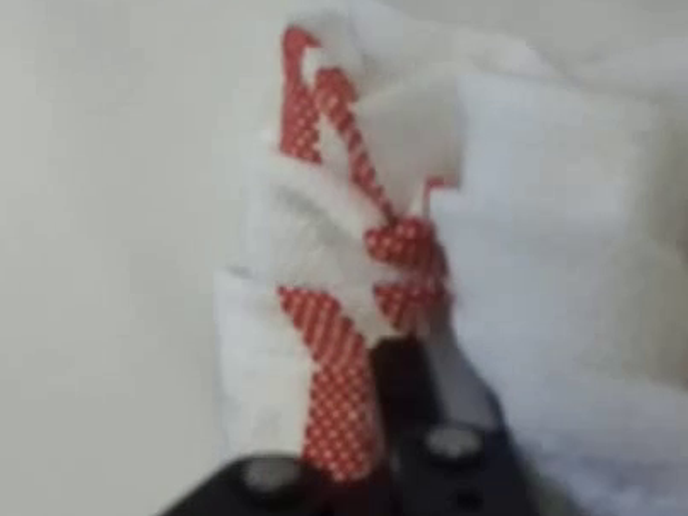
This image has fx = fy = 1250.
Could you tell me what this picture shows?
A blurry close-up of crumpled white cloth with red patterned bands, with the dark jaws of a gripper reaching in from the bottom edge.
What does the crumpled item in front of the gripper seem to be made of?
Woven fabric
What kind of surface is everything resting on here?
A plain, off-white surface
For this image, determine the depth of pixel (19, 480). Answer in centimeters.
22.0
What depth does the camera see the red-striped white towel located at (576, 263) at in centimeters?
13.9
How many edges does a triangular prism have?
Nine
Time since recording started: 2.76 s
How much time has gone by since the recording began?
2.76 s
